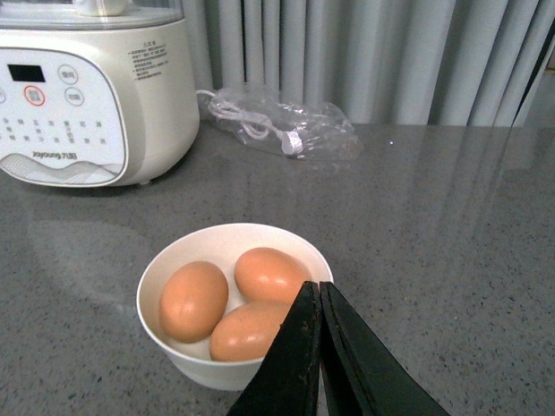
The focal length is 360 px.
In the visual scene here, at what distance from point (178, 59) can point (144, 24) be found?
0.207 ft

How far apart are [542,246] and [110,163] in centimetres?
41.9

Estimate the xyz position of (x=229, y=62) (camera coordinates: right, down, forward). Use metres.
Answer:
(-0.076, -0.233, 0.569)

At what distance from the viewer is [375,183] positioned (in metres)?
0.429

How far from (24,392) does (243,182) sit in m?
0.283

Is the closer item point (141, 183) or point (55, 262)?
point (55, 262)

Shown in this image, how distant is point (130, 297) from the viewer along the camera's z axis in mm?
267

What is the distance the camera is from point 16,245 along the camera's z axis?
1.053 feet

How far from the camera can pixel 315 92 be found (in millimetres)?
593

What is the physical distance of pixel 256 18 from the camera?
52.7cm

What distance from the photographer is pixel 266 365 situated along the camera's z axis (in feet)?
0.223

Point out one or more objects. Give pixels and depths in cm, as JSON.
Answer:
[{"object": "touch panel", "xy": [73, 108], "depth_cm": 32.3}]

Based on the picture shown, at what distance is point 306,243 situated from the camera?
24.7 cm

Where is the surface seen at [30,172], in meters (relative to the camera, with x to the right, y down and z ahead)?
(-0.252, -0.037, 0.363)

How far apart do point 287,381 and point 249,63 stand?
56.9 centimetres

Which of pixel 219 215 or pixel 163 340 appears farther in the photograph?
pixel 219 215

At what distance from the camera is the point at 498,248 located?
32.2cm

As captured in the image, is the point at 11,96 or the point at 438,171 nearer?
the point at 11,96
